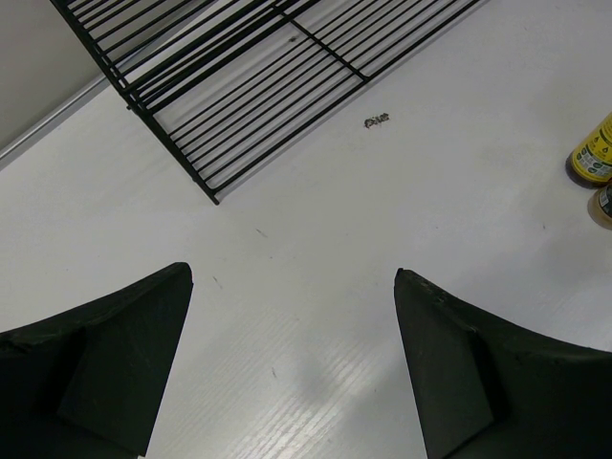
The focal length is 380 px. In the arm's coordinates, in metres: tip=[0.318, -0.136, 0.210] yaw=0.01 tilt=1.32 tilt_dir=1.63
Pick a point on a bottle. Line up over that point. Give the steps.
Bottle: at (600, 205)
Going straight down, the gripper lands at: (337, 345)
Gap right in the picture ≈ 0.232 m
Gap up in the picture ≈ 0.113 m
Picture right, in the arm's axes = (cos(yaw), sin(yaw)) = (cos(0.01), sin(0.01)) = (1.000, 0.010)
Picture up, in the arm's axes = (-sin(yaw), cos(yaw)) = (-0.010, 1.000)
Move = gap right * picture right + gap up * picture up = 0.232 * (1.000, 0.010) + 0.113 * (-0.010, 1.000) = (0.231, 0.115) m
Goal = tip + move = (0.318, -0.136) + (0.231, 0.115) = (0.549, -0.021) m
Distance to move = sqrt(0.231^2 + 0.115^2) = 0.258 m
Lined up before the move (within 0.02 m)? 0.258 >= 0.02, so no
